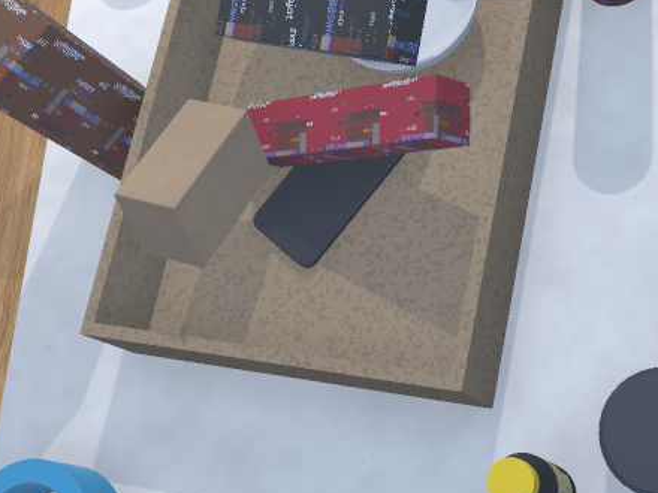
Q: What distance is there between the bottle near x=531, y=490 and the surface at x=248, y=245? No need to be exact.
A: 33 cm
Q: distance from camera to the bottle near x=531, y=490? No need to be exact.
A: 71 cm
Q: What is the distance between the surface at x=154, y=199 and the surface at x=118, y=172, measured point to point? No need to be exact.
A: 16 cm
Q: how far away is the surface at x=441, y=112 from the camera in this shot
No need to be exact.
A: 80 cm
Q: What is the depth value of the surface at x=435, y=242? No need to be exact.
A: 88 cm
Q: Of the surface at x=118, y=172 and the surface at x=154, y=199, which lies nearer to the camera?
A: the surface at x=154, y=199
